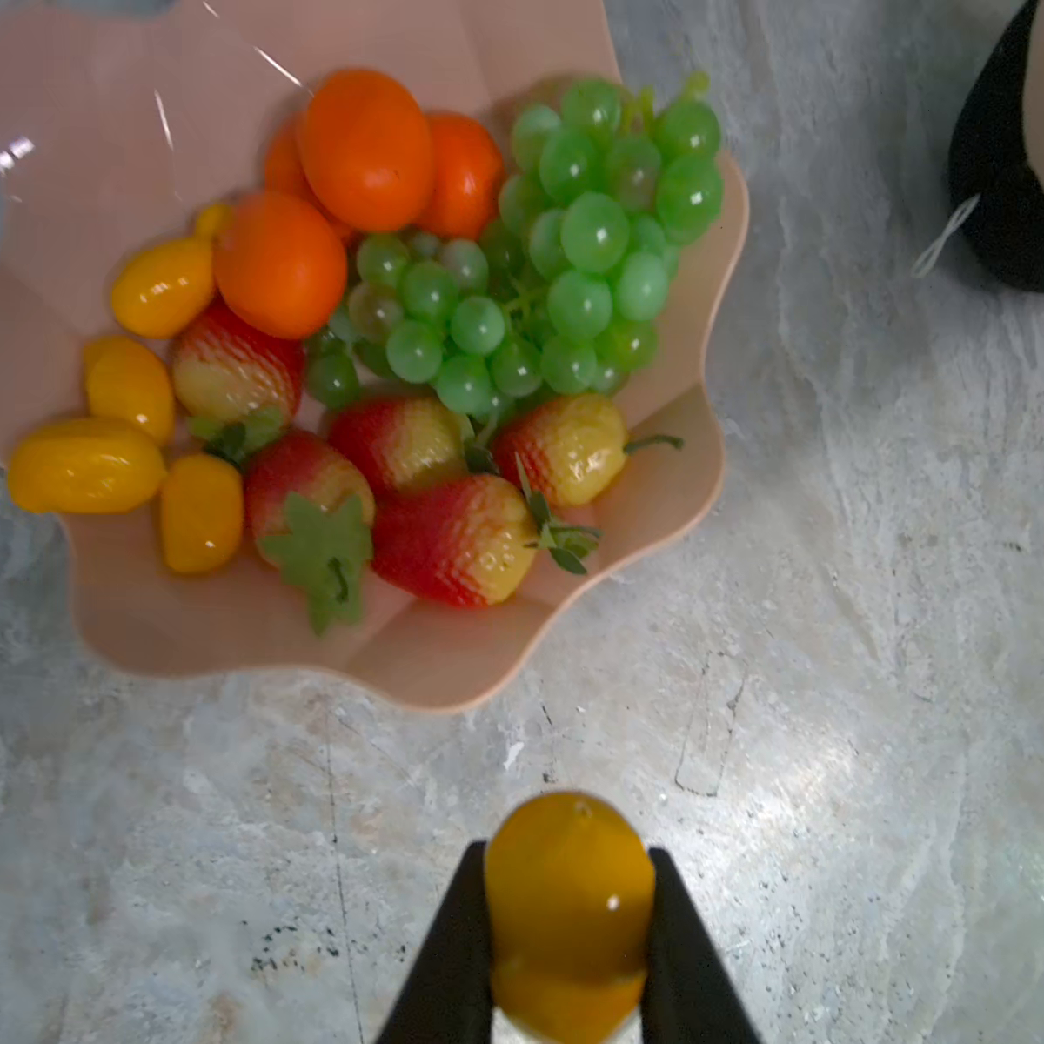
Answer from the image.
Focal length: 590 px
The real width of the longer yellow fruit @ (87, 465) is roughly 26 mm.
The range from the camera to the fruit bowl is 199 mm.
